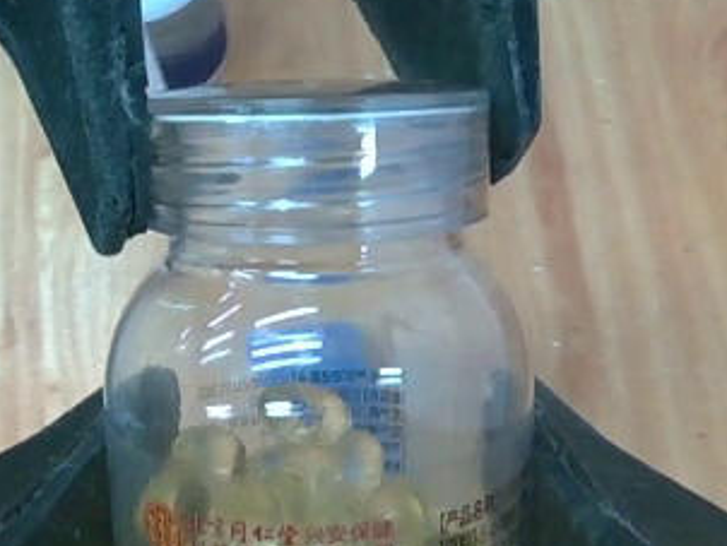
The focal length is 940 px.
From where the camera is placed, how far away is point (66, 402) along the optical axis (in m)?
0.335

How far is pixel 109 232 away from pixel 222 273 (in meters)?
0.014

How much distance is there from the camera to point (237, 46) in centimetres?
37.6

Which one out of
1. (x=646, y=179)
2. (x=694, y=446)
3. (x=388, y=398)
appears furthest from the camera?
(x=646, y=179)

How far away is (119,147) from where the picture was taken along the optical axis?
9.5 cm

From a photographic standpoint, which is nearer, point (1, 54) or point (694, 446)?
point (694, 446)

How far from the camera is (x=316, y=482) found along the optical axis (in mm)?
92

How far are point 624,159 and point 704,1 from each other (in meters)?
0.083

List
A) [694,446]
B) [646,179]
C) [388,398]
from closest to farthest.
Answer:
[388,398] < [694,446] < [646,179]

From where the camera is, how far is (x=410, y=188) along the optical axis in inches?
3.80

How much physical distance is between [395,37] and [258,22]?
0.897 feet

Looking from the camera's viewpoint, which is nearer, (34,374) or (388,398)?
(388,398)

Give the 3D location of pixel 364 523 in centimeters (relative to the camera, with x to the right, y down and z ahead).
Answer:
(0.0, 2.5, 9.3)

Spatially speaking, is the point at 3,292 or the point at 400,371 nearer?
the point at 400,371

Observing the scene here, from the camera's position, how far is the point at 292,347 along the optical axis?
0.307 ft

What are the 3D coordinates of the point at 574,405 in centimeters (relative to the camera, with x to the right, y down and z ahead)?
(7.6, 4.8, 34.0)

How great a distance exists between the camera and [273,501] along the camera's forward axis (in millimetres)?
92

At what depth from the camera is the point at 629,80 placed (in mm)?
377

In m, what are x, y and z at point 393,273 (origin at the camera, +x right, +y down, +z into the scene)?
(0.003, 0.000, 0.096)

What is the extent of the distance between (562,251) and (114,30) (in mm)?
284

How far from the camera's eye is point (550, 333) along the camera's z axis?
0.346 m

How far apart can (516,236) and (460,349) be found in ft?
0.869
